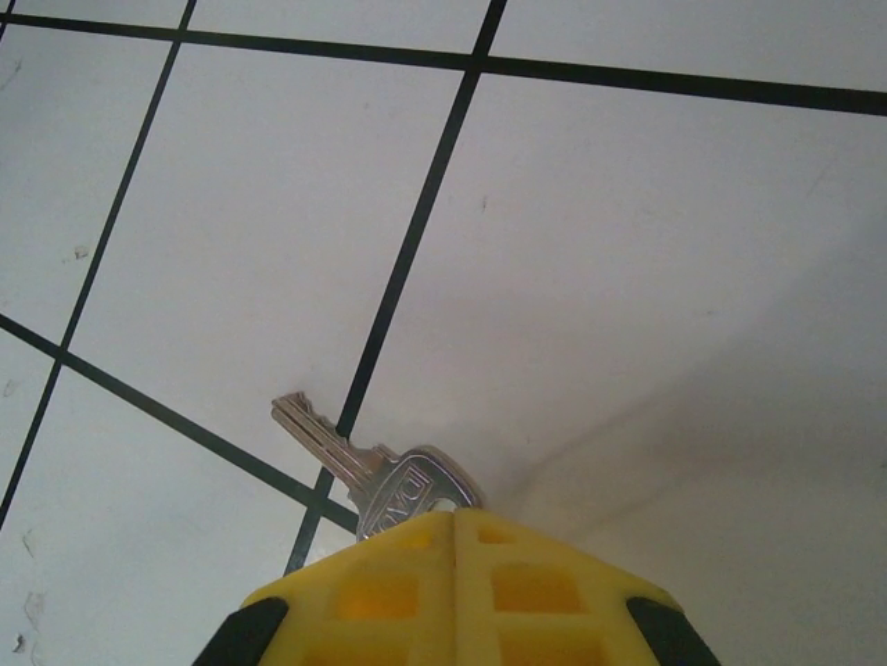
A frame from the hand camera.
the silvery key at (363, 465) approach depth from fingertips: 0.8 inches
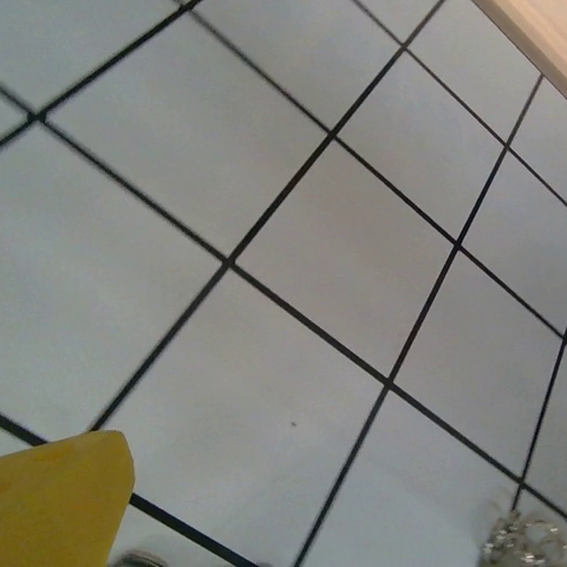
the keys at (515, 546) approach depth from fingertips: 3.6 inches
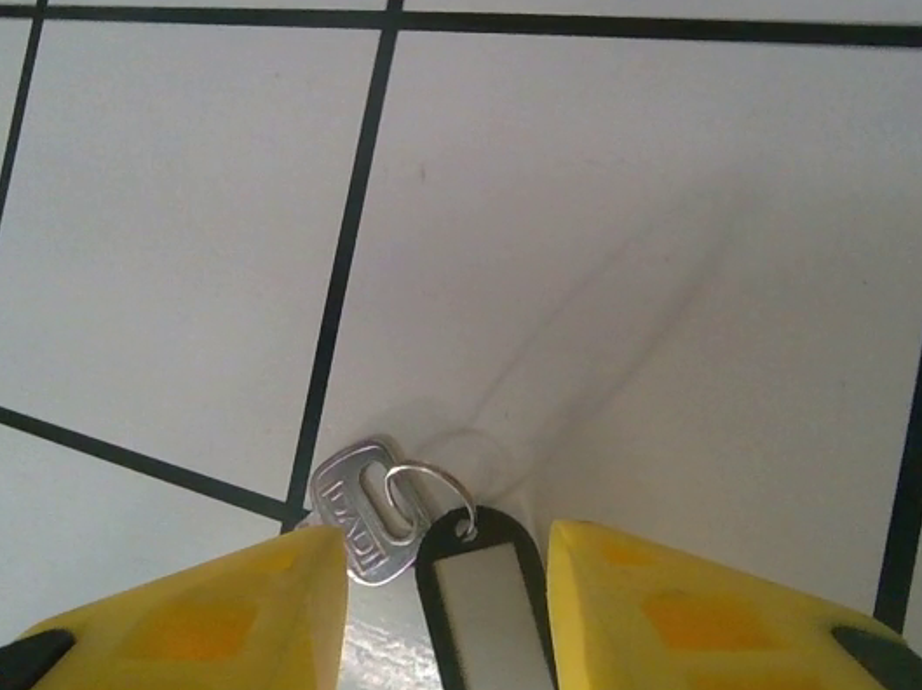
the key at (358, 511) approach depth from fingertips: 1.2 inches
